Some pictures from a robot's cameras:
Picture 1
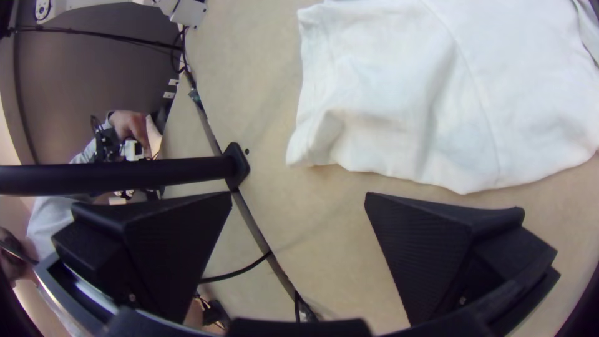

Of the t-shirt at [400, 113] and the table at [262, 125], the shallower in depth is the t-shirt.
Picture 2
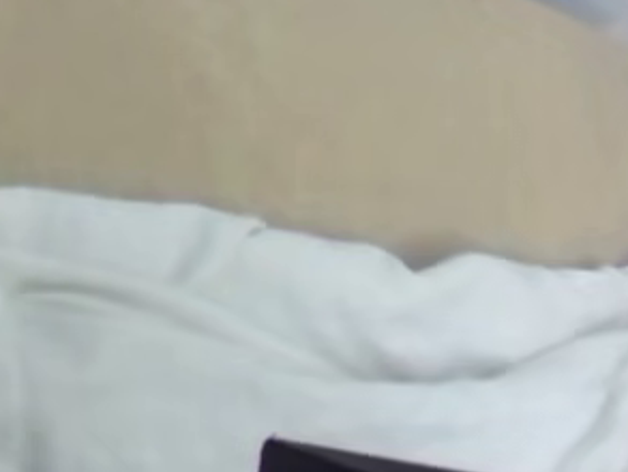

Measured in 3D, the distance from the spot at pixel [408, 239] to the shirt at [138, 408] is 16 cm.
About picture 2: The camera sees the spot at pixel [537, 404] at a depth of 33 cm.
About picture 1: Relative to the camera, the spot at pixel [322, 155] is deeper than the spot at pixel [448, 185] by 4 cm.
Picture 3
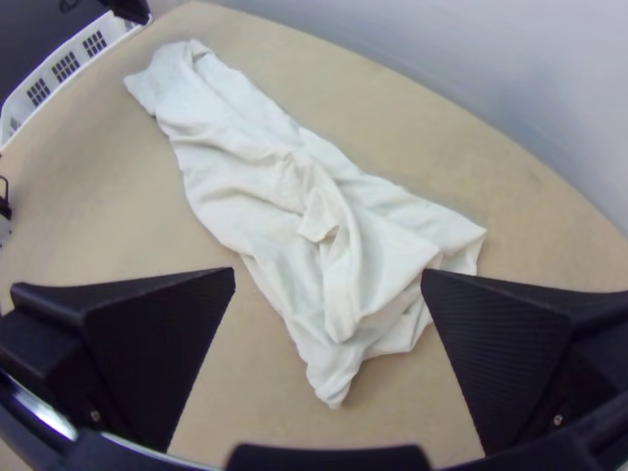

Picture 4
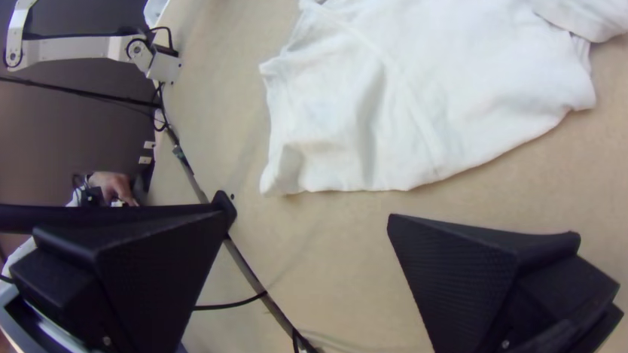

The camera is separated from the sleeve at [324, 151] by 21 cm.
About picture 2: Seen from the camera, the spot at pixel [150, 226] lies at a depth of 23 cm.
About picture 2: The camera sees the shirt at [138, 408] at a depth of 22 cm.
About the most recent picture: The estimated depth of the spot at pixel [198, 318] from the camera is 39 cm.
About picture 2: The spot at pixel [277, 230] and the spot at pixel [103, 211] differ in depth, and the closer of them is the spot at pixel [103, 211].
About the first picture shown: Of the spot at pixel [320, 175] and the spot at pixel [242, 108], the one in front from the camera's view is the spot at pixel [320, 175].
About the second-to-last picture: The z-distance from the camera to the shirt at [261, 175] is 31 cm.
